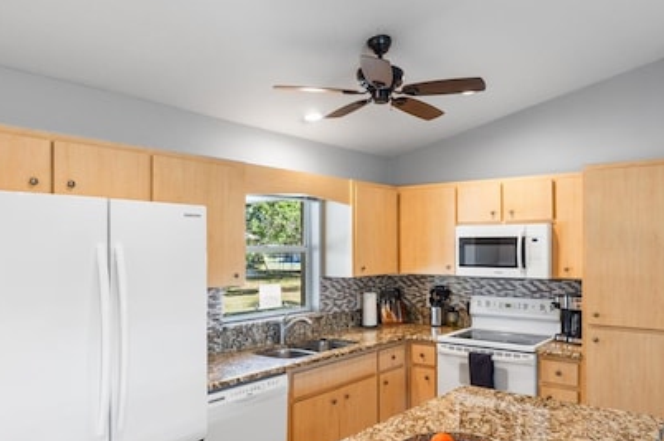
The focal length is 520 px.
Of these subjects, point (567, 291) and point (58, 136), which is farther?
point (567, 291)

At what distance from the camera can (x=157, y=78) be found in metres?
3.12

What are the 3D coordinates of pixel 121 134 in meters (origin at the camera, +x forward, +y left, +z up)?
(3.24, 1.18, 0.48)

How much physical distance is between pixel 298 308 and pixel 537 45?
266 cm

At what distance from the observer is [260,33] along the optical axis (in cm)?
276

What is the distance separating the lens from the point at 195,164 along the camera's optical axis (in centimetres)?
321

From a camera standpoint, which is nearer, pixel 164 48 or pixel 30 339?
pixel 30 339

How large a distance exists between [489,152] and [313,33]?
2246mm

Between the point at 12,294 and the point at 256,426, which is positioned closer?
the point at 12,294

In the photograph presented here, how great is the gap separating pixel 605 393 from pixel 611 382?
9 centimetres

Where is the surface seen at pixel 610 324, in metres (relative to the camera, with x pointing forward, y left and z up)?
(3.14, -1.79, -0.67)

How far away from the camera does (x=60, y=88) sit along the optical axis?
3013 mm

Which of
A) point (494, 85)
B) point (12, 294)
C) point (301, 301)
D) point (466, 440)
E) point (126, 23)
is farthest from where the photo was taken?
point (301, 301)

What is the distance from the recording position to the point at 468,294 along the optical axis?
15.0 feet

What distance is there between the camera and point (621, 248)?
3121 mm

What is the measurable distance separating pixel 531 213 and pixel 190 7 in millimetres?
2711

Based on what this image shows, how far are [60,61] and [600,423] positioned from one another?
2.97 metres

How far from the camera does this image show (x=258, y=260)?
13.6 ft

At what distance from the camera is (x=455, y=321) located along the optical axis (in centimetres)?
459

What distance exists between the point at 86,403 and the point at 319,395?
162 centimetres

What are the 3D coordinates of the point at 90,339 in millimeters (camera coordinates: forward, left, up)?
(2196, 943, -477)

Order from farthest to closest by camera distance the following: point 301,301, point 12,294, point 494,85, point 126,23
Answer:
point 301,301
point 494,85
point 126,23
point 12,294

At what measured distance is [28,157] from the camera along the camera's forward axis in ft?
8.42
